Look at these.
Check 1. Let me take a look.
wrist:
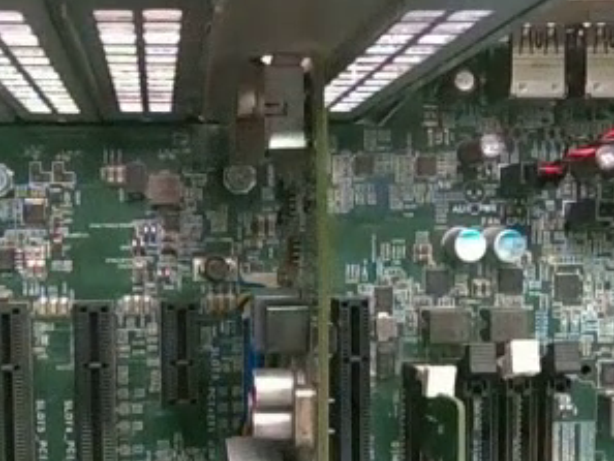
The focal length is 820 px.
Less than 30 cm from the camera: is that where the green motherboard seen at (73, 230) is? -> Yes
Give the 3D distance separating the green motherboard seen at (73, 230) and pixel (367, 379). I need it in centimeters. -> 8.0
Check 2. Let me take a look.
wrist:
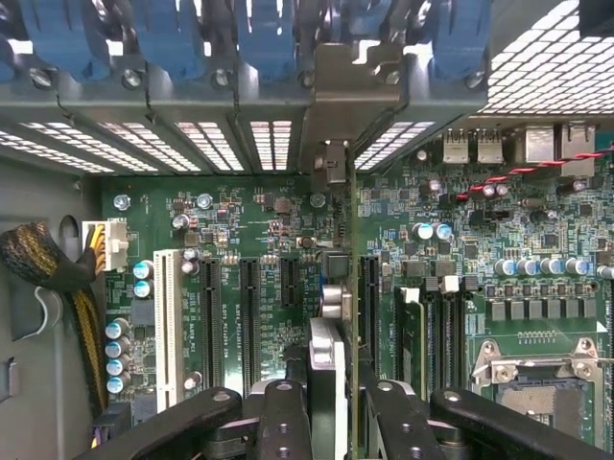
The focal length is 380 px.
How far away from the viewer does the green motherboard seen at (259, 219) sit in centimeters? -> 19.8
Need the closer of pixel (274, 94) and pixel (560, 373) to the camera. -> pixel (274, 94)
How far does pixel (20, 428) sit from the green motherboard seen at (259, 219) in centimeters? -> 13.0
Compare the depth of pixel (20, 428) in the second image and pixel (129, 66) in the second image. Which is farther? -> pixel (20, 428) in the second image
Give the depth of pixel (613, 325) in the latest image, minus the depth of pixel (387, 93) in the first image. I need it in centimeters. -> 3.7
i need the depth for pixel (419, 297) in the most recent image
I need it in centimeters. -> 19.2
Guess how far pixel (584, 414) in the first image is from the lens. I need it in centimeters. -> 21.6
